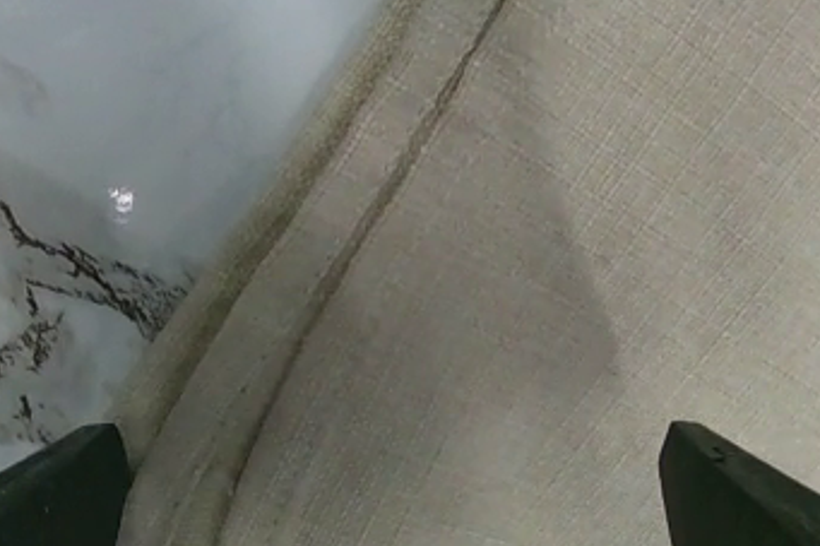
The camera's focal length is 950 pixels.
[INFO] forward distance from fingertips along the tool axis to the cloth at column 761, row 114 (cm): 4.2
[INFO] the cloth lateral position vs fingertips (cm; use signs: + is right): 6.0
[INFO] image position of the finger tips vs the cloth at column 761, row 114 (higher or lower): lower
